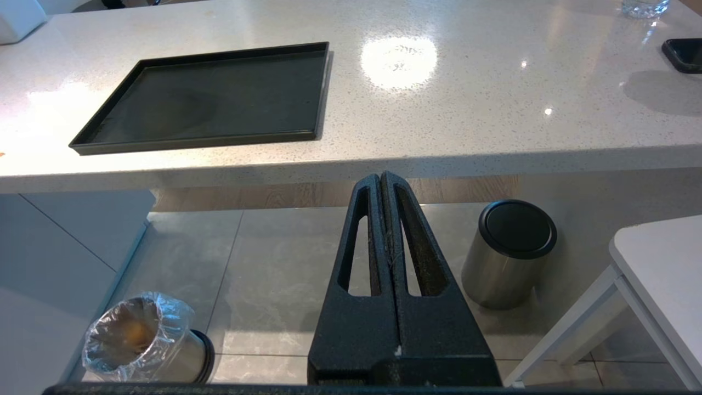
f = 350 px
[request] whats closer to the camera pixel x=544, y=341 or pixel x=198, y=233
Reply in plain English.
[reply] Pixel x=544, y=341 is closer to the camera.
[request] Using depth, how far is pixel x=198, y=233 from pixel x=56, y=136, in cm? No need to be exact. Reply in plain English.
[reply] About 94 cm apart.
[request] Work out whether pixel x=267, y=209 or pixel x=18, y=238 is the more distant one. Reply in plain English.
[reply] Pixel x=267, y=209 sits farther back.
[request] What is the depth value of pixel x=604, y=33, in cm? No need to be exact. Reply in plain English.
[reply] Approximately 56 cm.
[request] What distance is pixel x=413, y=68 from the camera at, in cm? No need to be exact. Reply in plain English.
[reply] Its depth is about 56 cm.
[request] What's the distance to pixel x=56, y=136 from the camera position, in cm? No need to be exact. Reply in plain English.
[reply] It's about 54 cm away.
